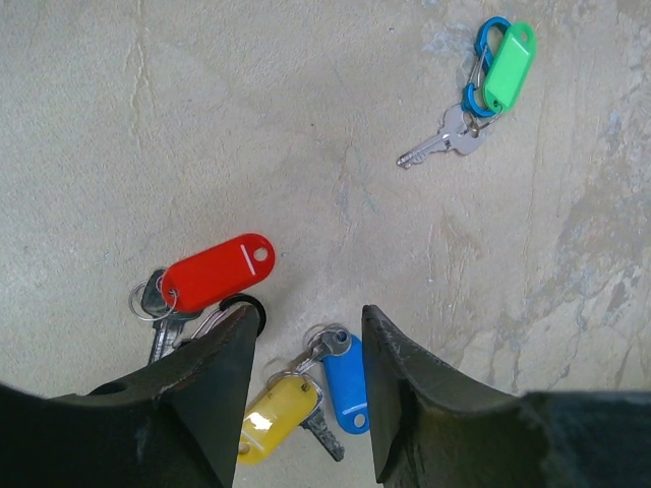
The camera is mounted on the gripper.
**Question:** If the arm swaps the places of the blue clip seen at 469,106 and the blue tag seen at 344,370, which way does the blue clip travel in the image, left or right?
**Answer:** left

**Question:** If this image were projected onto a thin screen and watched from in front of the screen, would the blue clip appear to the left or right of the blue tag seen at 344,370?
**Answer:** right

